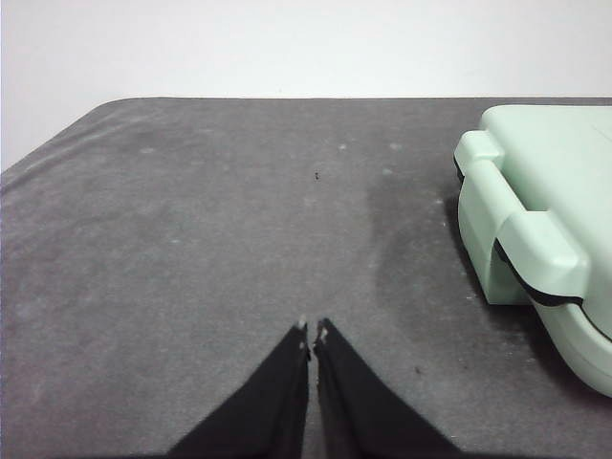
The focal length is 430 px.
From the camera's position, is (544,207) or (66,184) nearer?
(544,207)

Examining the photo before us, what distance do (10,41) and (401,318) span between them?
0.720m

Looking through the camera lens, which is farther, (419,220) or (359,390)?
(419,220)

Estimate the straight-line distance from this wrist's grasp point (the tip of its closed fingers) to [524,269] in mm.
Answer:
149

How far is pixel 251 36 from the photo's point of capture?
64.5 centimetres

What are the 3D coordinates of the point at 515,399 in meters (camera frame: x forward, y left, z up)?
(0.235, -0.109, -0.091)

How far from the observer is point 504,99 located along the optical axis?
670 mm

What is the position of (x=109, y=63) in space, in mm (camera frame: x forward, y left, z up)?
(669, 312, 255)

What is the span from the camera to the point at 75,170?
0.483 m

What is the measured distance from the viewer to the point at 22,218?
15.81 inches

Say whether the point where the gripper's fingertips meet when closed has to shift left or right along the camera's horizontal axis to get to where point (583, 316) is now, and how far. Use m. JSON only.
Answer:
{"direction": "right", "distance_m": 0.129}

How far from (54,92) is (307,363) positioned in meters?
0.759

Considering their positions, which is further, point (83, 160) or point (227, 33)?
point (227, 33)

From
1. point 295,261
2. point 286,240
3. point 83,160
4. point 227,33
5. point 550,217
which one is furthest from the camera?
point 227,33

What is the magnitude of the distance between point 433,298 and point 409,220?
0.101 metres

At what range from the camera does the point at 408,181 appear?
1.470 feet

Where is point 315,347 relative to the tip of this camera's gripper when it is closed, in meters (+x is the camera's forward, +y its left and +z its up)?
(0.137, 0.000, -0.041)

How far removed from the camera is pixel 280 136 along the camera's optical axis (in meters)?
0.562

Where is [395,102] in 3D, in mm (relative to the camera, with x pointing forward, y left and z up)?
(669, -126, 196)

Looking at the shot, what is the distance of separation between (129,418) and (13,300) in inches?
5.79

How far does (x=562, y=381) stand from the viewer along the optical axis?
0.800 ft

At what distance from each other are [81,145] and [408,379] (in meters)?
0.495

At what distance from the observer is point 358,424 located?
0.237 ft

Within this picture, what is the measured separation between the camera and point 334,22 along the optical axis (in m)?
0.631

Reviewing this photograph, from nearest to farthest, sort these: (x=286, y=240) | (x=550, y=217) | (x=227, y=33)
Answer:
1. (x=550, y=217)
2. (x=286, y=240)
3. (x=227, y=33)

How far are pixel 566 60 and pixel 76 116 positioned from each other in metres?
0.773

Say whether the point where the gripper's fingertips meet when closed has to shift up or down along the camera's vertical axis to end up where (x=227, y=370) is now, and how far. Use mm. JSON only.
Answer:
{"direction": "down", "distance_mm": 52}
